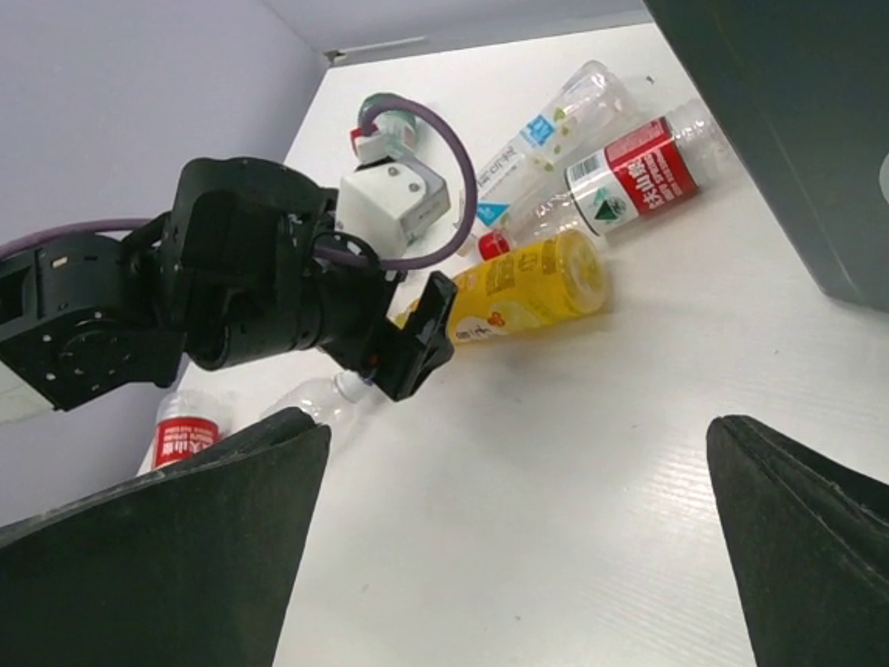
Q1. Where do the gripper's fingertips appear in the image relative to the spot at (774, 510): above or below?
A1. Above.

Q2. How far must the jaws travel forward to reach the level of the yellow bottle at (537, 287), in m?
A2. About 0.278 m.

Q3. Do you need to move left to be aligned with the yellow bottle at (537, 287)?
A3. Nope.

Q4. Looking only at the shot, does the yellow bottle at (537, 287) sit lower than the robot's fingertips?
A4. Nope.

